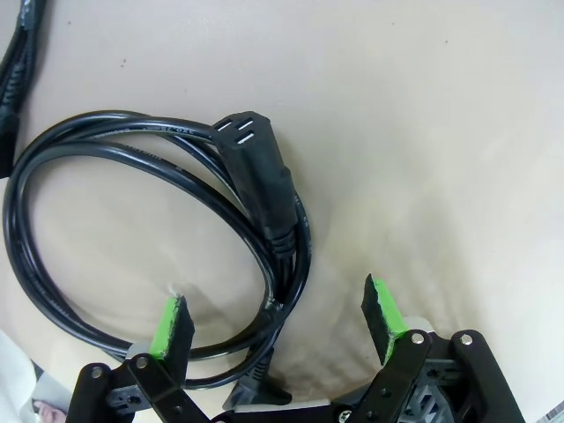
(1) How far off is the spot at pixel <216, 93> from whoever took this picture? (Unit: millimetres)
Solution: Roughly 120 mm.
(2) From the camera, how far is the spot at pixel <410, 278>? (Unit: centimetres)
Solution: Roughly 16.0 cm.
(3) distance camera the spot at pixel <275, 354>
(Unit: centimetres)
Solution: Roughly 17.8 cm.
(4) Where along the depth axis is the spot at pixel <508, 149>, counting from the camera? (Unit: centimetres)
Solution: Roughly 13.3 cm.
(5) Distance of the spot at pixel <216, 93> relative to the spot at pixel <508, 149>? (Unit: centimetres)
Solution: Roughly 14.3 cm.
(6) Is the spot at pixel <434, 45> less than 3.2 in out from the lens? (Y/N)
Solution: N.
